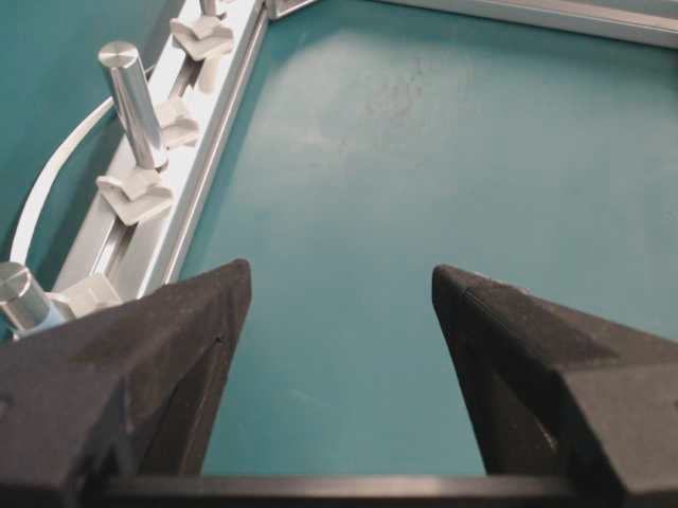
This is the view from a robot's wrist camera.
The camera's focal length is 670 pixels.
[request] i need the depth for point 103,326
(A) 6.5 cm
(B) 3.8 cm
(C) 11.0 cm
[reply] C
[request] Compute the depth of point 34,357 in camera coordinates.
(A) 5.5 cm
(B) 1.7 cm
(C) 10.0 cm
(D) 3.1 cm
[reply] C
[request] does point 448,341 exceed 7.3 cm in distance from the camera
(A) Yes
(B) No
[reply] A
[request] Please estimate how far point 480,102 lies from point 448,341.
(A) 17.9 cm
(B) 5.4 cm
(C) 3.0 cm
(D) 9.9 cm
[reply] A
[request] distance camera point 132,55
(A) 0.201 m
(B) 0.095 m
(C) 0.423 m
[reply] A
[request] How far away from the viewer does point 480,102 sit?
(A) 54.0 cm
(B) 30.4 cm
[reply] B
